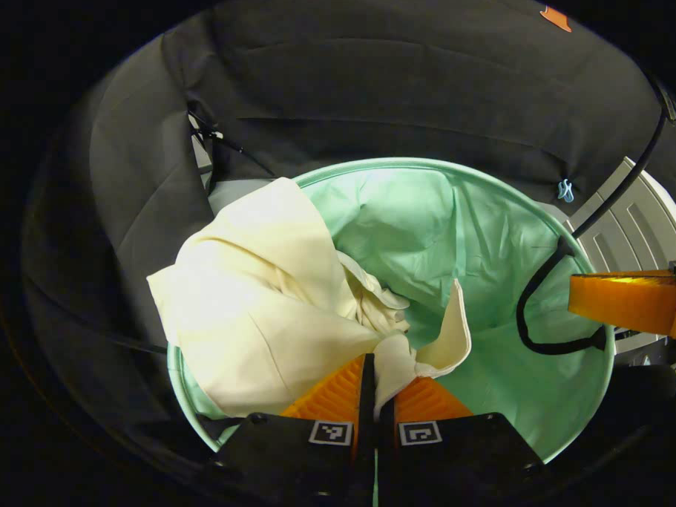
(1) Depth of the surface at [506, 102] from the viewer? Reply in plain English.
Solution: It's about 49.4 cm away.
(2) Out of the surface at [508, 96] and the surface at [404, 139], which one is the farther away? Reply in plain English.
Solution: My answer is the surface at [404, 139].
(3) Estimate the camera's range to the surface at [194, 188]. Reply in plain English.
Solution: About 59.5 cm from the camera.
